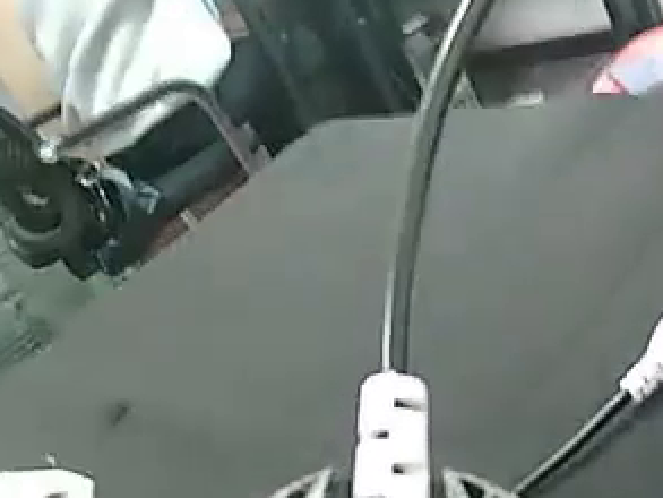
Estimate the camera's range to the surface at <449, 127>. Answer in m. approx. 0.633 m
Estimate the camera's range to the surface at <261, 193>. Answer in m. approx. 0.693 m
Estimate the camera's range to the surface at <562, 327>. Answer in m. approx. 0.386 m
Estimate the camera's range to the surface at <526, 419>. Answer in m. approx. 0.348 m
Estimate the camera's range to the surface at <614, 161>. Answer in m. approx. 0.486 m
